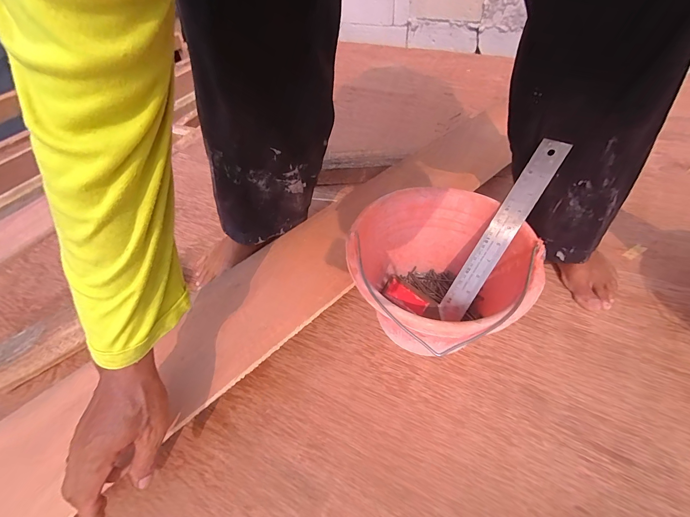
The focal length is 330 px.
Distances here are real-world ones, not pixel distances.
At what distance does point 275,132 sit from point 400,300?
30.2 cm

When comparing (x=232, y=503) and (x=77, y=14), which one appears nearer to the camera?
(x=77, y=14)

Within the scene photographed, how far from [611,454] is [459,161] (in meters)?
0.56

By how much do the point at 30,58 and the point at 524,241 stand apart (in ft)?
1.59

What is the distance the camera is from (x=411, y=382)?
465mm

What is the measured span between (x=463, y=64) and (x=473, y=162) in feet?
2.65

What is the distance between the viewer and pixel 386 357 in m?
0.49

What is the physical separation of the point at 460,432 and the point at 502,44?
5.353 ft

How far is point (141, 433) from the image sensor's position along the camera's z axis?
1.027 feet

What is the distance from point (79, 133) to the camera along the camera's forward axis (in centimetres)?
20.8

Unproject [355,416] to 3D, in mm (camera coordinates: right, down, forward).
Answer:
(15, 211, 439)

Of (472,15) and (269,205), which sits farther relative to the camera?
(472,15)

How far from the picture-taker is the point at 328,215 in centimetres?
61.9

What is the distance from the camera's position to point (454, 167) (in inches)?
27.78

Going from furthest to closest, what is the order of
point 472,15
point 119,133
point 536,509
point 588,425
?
1. point 472,15
2. point 588,425
3. point 536,509
4. point 119,133

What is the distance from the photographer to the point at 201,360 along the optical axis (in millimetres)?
448

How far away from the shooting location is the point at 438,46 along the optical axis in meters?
1.57

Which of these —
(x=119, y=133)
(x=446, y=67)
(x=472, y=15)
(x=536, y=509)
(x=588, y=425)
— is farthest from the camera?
(x=472, y=15)

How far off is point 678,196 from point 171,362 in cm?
100.8

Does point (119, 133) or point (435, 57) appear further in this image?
point (435, 57)

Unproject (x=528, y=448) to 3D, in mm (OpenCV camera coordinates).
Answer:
(224, 233, 402)

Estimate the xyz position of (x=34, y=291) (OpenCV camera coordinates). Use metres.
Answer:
(-0.594, 0.063, 0.629)

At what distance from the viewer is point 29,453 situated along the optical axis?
0.39 metres
